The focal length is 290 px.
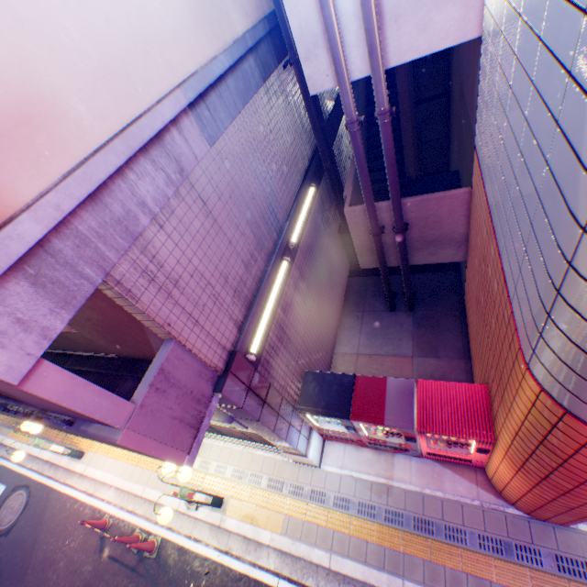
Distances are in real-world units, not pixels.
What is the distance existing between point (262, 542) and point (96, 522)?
192 inches

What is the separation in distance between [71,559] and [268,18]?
13960mm

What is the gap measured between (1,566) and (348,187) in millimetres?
14743

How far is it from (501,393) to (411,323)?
15.6ft

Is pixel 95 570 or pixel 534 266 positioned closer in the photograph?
pixel 534 266

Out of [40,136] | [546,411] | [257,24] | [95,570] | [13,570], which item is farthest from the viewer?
[13,570]

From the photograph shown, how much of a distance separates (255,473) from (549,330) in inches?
290

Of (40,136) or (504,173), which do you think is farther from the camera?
(504,173)

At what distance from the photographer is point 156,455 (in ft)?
10.7

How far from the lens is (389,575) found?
5.46 m

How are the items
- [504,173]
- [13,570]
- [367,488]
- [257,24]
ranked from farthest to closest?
1. [13,570]
2. [367,488]
3. [257,24]
4. [504,173]

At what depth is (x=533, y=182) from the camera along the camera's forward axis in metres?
2.36

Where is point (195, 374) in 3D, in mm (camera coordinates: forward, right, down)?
(3842, -1279, 1062)

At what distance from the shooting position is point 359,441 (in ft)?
21.7

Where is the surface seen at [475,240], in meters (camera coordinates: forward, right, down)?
(5.63, 3.49, -1.01)

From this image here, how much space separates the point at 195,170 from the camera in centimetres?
392

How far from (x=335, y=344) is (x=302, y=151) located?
216 inches

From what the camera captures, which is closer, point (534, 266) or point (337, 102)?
point (534, 266)

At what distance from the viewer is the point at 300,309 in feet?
22.3

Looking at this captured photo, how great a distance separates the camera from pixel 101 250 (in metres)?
2.75

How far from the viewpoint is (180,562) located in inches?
276

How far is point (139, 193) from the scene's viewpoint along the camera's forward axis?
3.13m

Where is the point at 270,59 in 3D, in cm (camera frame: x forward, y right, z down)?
(588, -47, -469)
